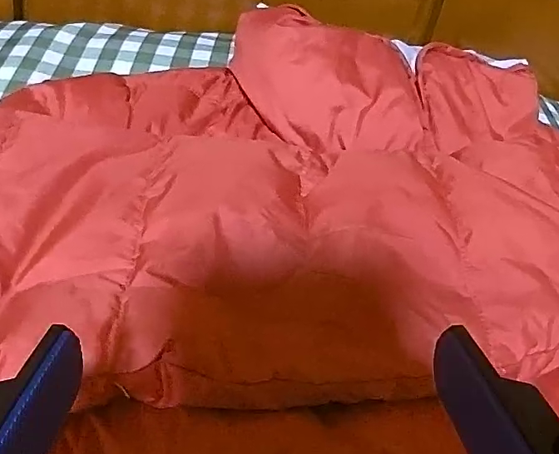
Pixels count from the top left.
**Question:** How far off is the surface at 313,426 from whoever took this picture? Answer in centimeters.
**Answer:** approximately 16.3 cm

**Question:** Any idea how far the surface at 549,242 is from the surface at 98,94? Answer in centimeters.
**Answer:** approximately 25.5 cm

**Question:** The surface at 261,129 — depth? Answer in centimeters.
**Answer:** approximately 31.2 cm

**Question:** From this vantage point, how far off is the surface at 404,113? Answer in centimeters.
**Answer:** approximately 30.0 cm

**Question:** camera to the surface at 241,213 distance pls
Answer in centimeters.
**Answer:** approximately 21.3 cm

**Question:** what's the real distance the surface at 313,426 to the surface at 241,213
Answer in centimeters.
**Answer:** approximately 9.2 cm

**Question:** What is the Euclidean distance between the surface at 404,113 and the surface at 261,129? Answer in centimeters.
**Answer:** approximately 8.8 cm

